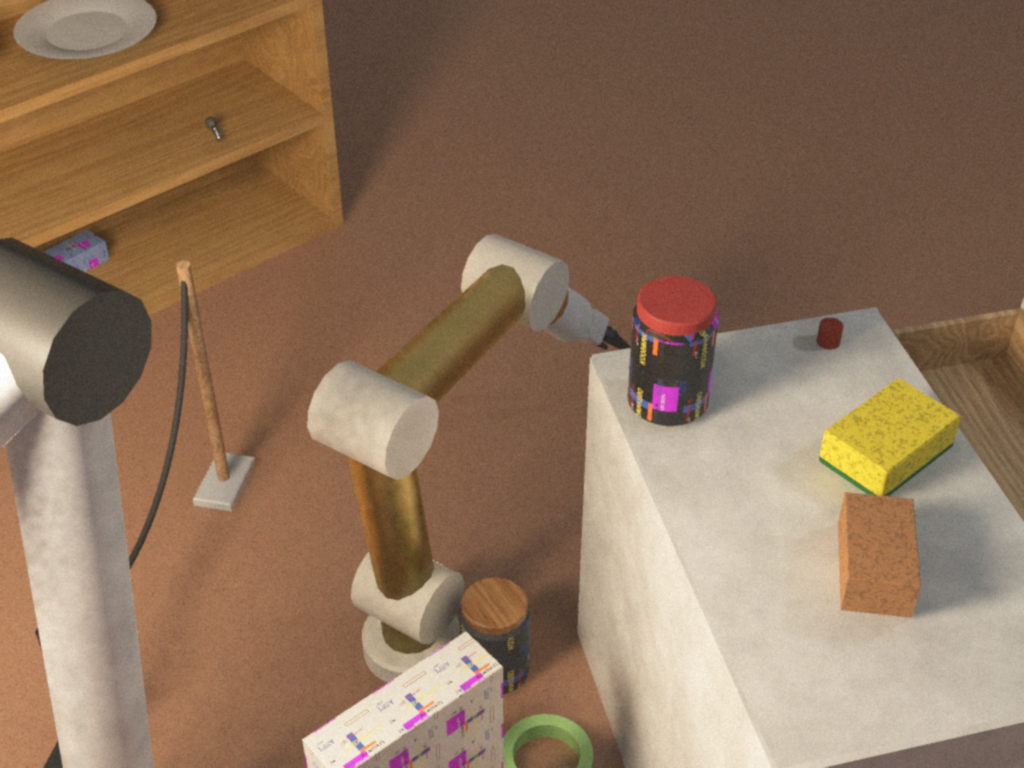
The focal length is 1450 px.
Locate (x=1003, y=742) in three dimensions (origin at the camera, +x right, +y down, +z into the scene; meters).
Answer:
(0.395, 0.288, 1.166)

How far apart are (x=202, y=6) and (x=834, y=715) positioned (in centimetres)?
142.5

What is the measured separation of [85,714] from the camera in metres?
1.30

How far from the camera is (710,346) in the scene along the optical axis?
1.35 metres

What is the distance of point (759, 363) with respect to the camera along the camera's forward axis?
1473mm

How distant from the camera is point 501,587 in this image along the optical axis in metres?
1.67

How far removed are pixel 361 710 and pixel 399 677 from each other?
4.9cm

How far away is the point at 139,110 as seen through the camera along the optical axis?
2.27 m

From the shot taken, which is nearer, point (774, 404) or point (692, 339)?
point (692, 339)

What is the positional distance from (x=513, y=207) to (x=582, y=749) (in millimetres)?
1085

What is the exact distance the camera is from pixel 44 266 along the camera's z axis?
42.31 inches

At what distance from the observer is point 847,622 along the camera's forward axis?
122.7 cm

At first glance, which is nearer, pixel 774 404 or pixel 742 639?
pixel 742 639

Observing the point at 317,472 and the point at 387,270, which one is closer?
the point at 317,472

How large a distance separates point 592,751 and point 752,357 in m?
0.49

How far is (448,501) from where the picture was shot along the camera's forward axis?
1.94 meters

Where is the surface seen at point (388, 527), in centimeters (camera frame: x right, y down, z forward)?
(-13.1, 15.2, 154.2)
